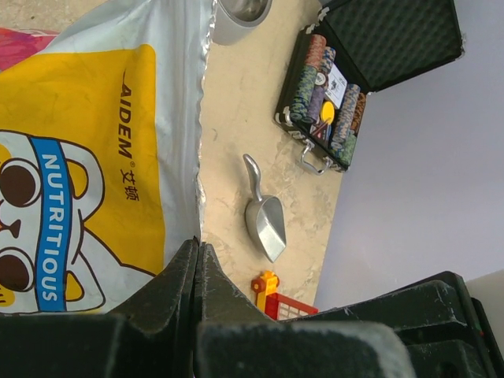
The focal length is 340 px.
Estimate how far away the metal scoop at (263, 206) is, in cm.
66.1
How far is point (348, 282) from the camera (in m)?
0.834
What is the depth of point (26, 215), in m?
0.180
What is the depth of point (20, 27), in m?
0.337
